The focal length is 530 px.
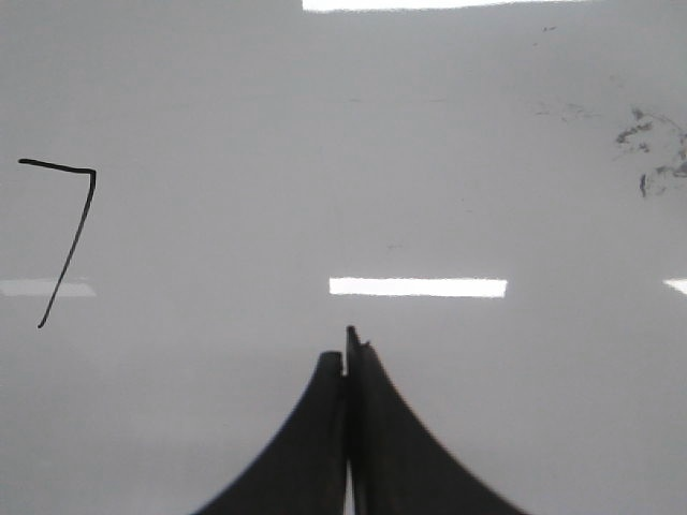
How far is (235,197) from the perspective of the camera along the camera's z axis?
0.351 meters

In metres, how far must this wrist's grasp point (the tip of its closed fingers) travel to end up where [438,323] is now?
0.225

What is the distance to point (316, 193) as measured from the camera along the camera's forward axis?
348 millimetres

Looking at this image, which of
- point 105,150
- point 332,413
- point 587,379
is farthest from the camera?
point 105,150

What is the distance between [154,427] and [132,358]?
0.045 metres

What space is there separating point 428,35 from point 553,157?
0.115 meters

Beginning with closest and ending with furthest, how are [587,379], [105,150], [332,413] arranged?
[332,413]
[587,379]
[105,150]

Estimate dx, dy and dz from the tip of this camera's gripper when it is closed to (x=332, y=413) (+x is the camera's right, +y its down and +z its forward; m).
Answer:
(-0.004, -0.005, -0.030)

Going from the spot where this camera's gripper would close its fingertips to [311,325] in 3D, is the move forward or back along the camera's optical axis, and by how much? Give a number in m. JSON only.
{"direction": "forward", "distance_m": 0.221}

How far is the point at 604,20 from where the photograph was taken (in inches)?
13.80

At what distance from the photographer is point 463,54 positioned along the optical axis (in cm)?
35.4

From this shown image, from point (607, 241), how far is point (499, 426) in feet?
0.435

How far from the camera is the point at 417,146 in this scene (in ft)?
1.143

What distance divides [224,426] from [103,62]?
0.259 m

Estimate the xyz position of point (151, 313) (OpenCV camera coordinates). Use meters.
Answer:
(-0.122, 0.044, 0.344)

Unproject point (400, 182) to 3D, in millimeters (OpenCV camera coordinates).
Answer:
(40, -41, 346)

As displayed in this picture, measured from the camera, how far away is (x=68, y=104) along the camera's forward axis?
0.367m

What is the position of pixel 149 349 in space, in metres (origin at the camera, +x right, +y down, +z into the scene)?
(-0.122, 0.067, 0.341)

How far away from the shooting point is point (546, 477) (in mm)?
317

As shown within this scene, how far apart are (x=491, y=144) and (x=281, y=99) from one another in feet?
0.466

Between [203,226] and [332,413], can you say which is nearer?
[332,413]

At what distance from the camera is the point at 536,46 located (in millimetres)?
351

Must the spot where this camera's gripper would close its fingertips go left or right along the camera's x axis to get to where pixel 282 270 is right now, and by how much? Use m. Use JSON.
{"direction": "left", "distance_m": 0.040}

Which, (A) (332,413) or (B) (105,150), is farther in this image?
(B) (105,150)

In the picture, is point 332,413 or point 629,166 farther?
point 629,166

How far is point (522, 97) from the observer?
0.348m

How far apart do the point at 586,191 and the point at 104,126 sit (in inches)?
12.65
